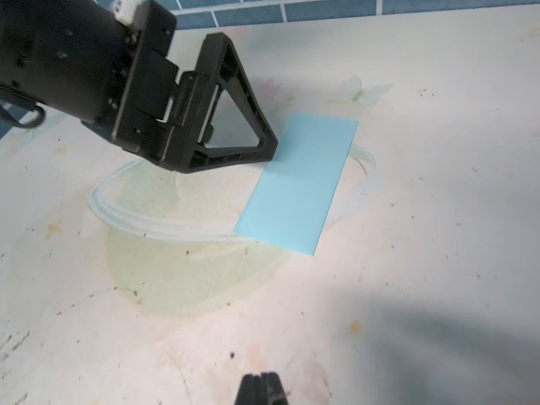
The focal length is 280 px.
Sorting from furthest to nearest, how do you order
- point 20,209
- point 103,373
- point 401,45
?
point 20,209
point 401,45
point 103,373

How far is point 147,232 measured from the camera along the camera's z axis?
240mm

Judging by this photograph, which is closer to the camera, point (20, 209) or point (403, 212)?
point (403, 212)

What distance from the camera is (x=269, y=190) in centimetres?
22.9

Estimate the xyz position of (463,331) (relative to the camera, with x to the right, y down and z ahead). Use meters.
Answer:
(0.098, 0.062, 0.146)

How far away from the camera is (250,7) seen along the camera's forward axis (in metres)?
0.42

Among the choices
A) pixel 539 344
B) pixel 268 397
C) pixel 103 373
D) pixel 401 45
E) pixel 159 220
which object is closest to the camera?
pixel 268 397

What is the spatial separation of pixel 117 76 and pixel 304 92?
0.18 meters

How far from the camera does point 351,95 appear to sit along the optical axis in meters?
0.27

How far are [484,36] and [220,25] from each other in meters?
0.36

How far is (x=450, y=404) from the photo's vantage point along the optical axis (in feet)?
0.43

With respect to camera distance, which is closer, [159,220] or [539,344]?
[539,344]

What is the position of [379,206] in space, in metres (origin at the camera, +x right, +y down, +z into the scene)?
(0.074, 0.004, 0.197)

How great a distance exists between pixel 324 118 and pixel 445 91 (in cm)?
9.4

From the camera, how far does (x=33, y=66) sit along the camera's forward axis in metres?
0.12

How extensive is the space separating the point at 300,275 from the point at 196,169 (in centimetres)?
9.1

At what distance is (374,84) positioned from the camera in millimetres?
267

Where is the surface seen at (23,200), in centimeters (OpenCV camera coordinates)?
(-29.6, -0.2, 32.2)

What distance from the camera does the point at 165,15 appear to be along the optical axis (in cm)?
14.3

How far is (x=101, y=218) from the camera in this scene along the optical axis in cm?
26.6

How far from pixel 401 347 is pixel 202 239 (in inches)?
5.85

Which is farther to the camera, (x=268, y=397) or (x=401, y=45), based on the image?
(x=401, y=45)

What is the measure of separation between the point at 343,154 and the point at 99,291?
22.1cm
